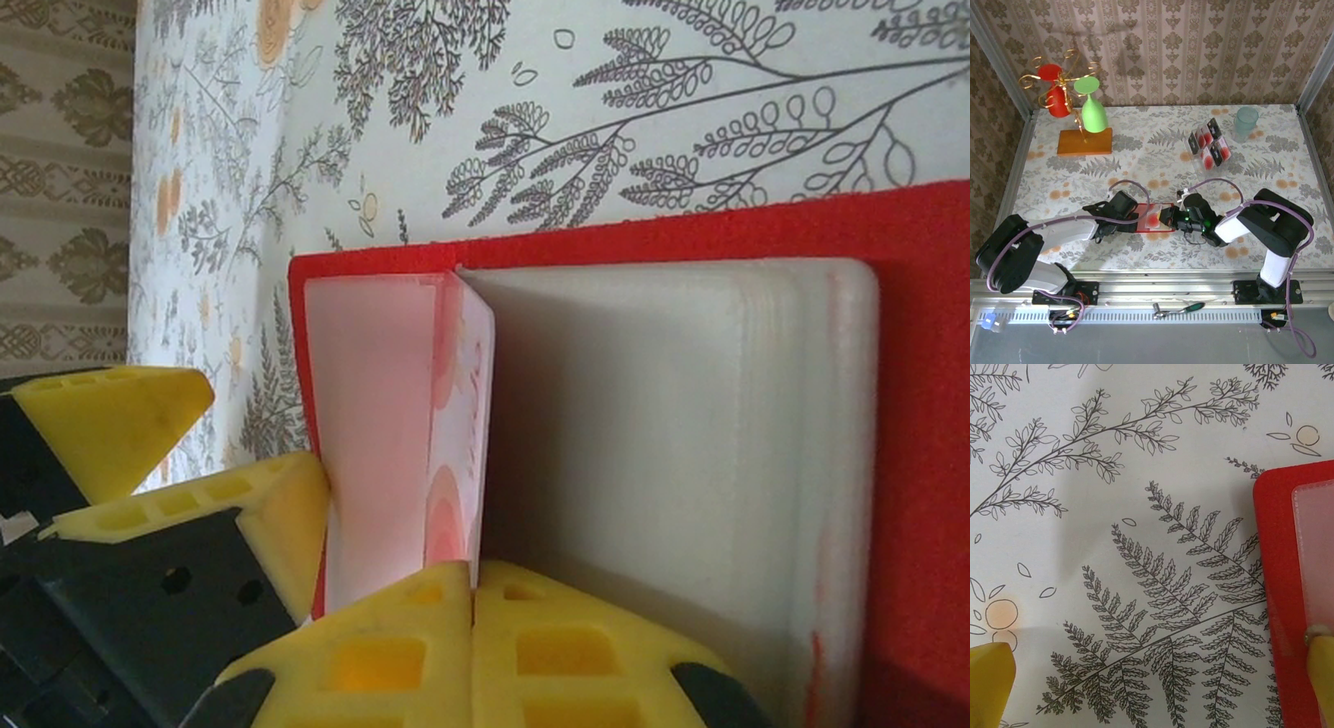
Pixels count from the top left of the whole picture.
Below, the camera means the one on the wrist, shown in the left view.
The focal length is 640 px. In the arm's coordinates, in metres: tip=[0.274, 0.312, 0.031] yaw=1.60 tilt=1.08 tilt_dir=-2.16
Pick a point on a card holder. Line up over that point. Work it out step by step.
Card holder: pixel (656, 451)
Going straight down, the gripper lands at: (566, 576)
Error right in the picture ≈ 0.027 m
Error up in the picture ≈ 0.022 m
Picture right, in the arm's axes = (cos(yaw), sin(yaw)) = (cos(1.60), sin(1.60)) = (-0.029, 1.000)
Picture up, in the arm's axes = (-sin(yaw), cos(yaw)) = (-1.000, -0.029)
Move = error right * picture right + error up * picture up = 0.027 * (-0.029, 1.000) + 0.022 * (-1.000, -0.029) = (-0.023, 0.026) m
Target = tip + move = (0.274, 0.312) + (-0.023, 0.026) = (0.251, 0.338) m
Distance to move = sqrt((-0.023)^2 + 0.026^2) = 0.035 m
Lined up already (within 0.02 m)? 0.035 >= 0.02, so no
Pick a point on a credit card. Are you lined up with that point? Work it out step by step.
Credit card: pixel (459, 404)
Going straight down, the gripper lands at: (566, 576)
Error right in the picture ≈ -0.010 m
Error up in the picture ≈ 0.028 m
Picture right, in the arm's axes = (cos(yaw), sin(yaw)) = (cos(1.60), sin(1.60)) = (-0.029, 1.000)
Picture up, in the arm's axes = (-sin(yaw), cos(yaw)) = (-1.000, -0.029)
Move = error right * picture right + error up * picture up = -0.010 * (-0.029, 1.000) + 0.028 * (-1.000, -0.029) = (-0.028, -0.011) m
Target = tip + move = (0.274, 0.312) + (-0.028, -0.011) = (0.246, 0.301) m
Distance to move = sqrt((-0.028)^2 + (-0.011)^2) = 0.030 m
Lined up (within 0.02 m)? 0.030 >= 0.02, so no
